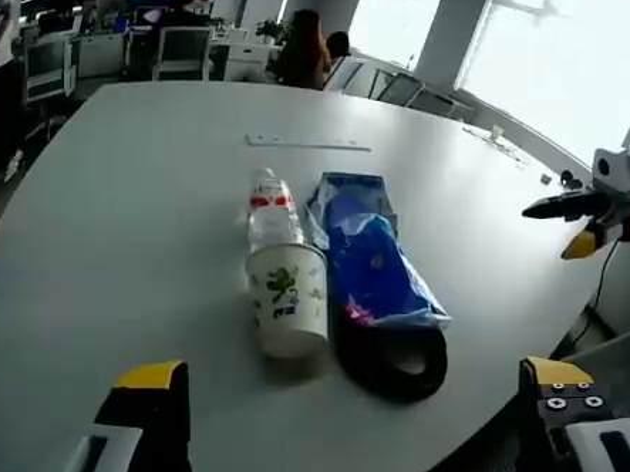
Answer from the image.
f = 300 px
Comparing the spot at (588, 110) with the spot at (518, 353), the nearer to the camera is the spot at (518, 353).
Between the spot at (548, 135) and the spot at (317, 94), the object deeper in the scene is the spot at (548, 135).
Subtracting the depth of the spot at (366, 228) from that of the spot at (515, 118) gives 1.7 m.
The depth of the spot at (299, 3) is 4.7 m.
